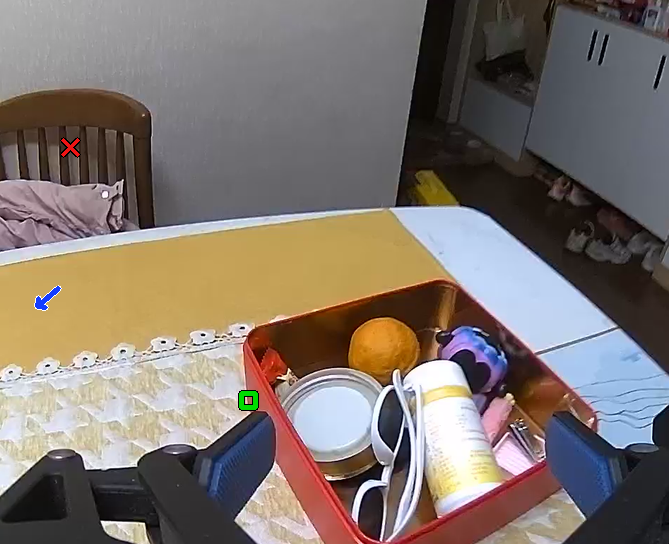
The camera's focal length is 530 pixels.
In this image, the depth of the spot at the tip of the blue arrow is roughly 0.45 m.
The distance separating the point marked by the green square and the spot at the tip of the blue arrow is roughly 0.25 m.
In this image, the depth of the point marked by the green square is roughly 0.37 m.
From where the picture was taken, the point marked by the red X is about 1.04 m away.
